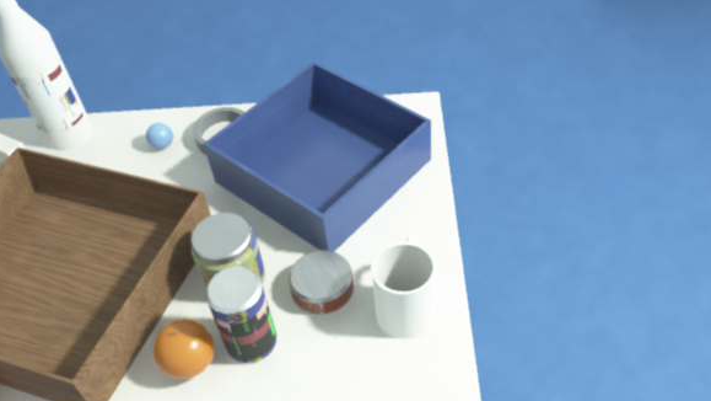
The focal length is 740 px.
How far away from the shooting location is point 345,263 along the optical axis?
981 mm

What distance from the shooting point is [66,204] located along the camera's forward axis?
3.730 ft

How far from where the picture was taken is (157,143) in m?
1.180

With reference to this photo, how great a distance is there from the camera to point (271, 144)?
1.192m

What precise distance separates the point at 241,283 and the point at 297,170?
0.320 meters

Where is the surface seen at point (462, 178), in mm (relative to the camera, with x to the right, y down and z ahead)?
(344, -69, 2362)

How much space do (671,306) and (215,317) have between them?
152.7 centimetres

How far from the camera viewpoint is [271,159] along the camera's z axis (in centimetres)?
116.9

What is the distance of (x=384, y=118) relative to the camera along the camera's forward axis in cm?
115.4

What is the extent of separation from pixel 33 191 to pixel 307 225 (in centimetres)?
45.1

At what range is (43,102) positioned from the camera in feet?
3.768

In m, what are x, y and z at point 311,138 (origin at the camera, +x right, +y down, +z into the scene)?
(-0.071, -0.100, 1.195)

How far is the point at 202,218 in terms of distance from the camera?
103.6 cm

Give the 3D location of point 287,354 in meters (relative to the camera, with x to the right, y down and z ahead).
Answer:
(-0.085, 0.195, 0.937)

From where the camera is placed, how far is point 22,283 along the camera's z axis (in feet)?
3.421
